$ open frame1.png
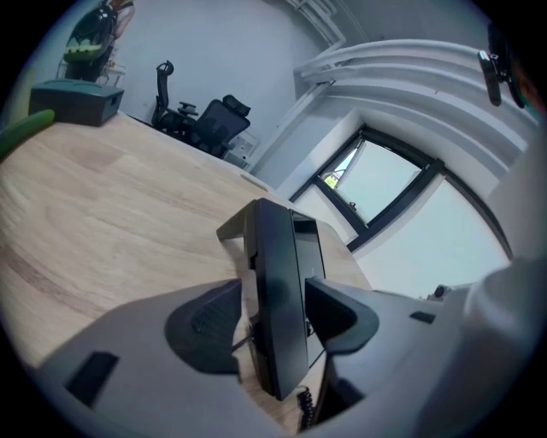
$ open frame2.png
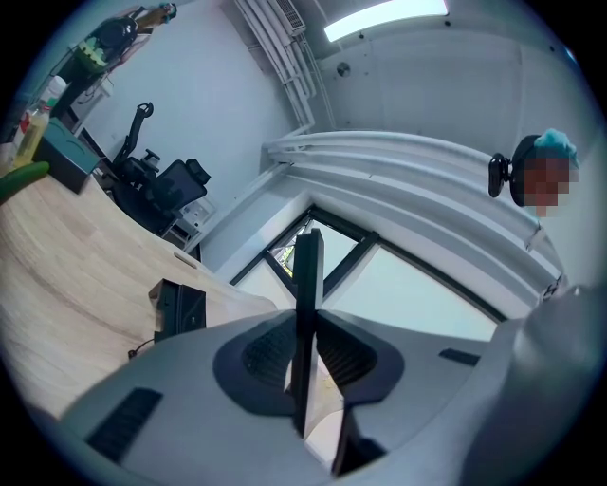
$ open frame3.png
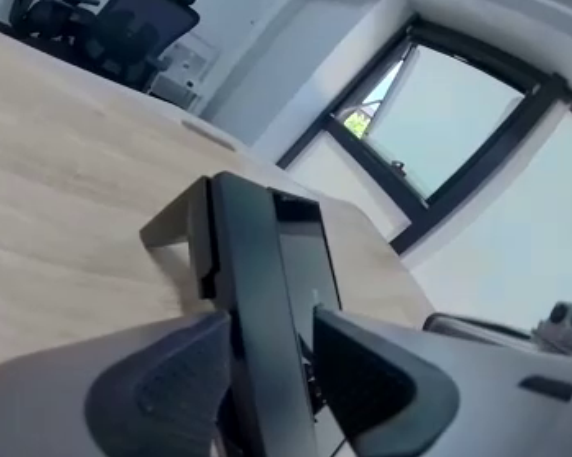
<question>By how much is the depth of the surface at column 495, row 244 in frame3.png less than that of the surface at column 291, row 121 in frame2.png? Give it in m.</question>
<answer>1.210 metres</answer>
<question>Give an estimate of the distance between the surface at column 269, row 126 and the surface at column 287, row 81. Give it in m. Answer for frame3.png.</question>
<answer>0.317 metres</answer>
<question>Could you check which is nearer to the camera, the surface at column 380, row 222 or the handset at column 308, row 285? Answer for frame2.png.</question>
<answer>the handset at column 308, row 285</answer>
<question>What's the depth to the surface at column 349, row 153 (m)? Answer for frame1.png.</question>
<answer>1.285 metres</answer>
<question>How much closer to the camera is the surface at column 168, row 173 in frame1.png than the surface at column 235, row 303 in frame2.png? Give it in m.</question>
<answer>0.386 metres</answer>
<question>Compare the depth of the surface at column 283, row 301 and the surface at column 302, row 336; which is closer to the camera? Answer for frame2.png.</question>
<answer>the surface at column 302, row 336</answer>
